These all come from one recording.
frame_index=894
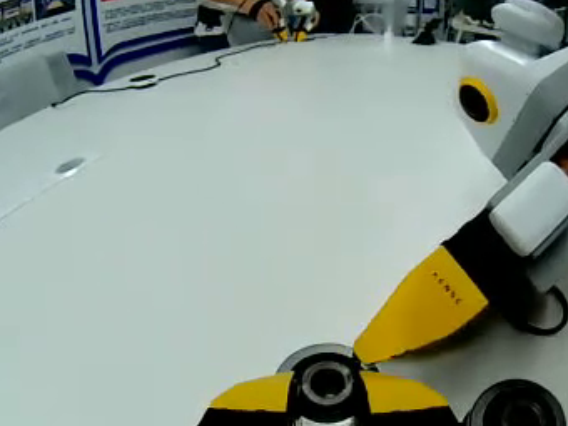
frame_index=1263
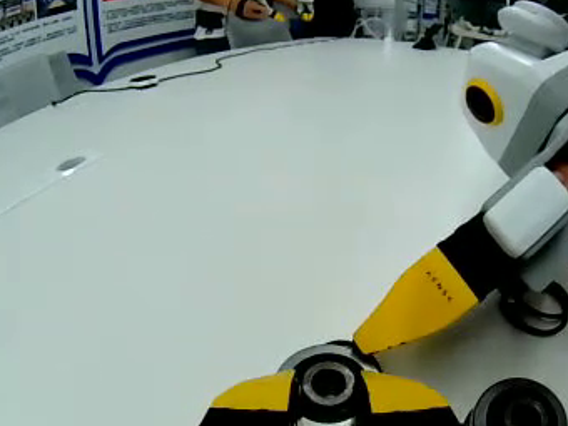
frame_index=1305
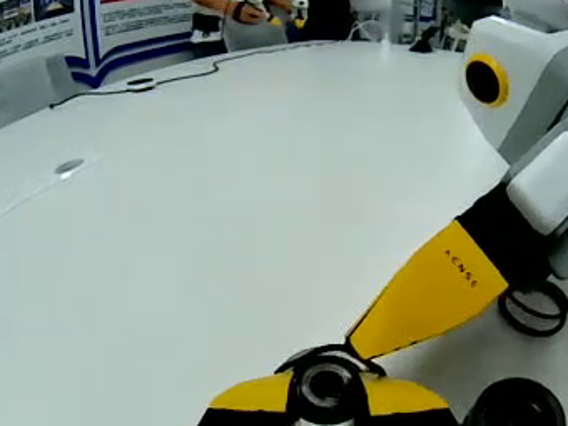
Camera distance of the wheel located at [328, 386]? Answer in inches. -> Around 4.8 in.
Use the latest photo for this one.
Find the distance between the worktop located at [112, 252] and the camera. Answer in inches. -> Around 9.1 in.
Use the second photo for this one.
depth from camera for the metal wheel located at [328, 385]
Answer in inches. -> Maybe 4.9 in.
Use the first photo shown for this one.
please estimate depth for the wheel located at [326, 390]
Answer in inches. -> It's 4.7 in away.
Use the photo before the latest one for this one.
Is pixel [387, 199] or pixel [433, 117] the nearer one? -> Pixel [387, 199], it seems.
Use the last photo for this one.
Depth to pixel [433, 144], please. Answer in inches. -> I'd say 14.2 in.
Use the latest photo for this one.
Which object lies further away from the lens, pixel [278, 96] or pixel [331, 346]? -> Pixel [278, 96] is further away.
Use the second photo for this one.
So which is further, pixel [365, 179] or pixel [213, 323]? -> My answer is pixel [365, 179].
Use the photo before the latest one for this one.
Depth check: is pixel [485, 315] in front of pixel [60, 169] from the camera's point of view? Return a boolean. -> True
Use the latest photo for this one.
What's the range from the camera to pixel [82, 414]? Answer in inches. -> Depth: 5.0 in.
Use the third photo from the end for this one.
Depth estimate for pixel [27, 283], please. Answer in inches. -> About 8.2 in from the camera.
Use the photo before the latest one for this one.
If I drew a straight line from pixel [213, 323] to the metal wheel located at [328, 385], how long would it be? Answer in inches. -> About 2.9 in, straight-line.
